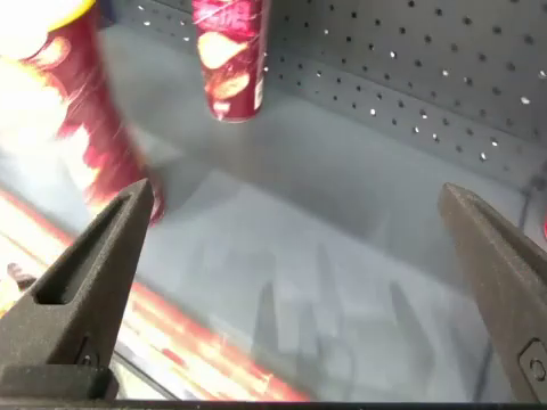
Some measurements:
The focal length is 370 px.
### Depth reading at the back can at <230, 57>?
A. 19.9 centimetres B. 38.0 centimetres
B. 38.0 centimetres

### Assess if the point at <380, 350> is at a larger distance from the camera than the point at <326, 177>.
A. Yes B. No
B. No

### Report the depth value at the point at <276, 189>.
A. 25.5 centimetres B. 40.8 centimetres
B. 40.8 centimetres

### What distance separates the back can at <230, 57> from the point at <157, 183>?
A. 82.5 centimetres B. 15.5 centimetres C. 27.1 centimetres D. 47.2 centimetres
B. 15.5 centimetres

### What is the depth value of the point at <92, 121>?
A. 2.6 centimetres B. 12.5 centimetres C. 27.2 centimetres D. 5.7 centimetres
C. 27.2 centimetres

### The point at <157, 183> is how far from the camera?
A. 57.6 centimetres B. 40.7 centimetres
B. 40.7 centimetres

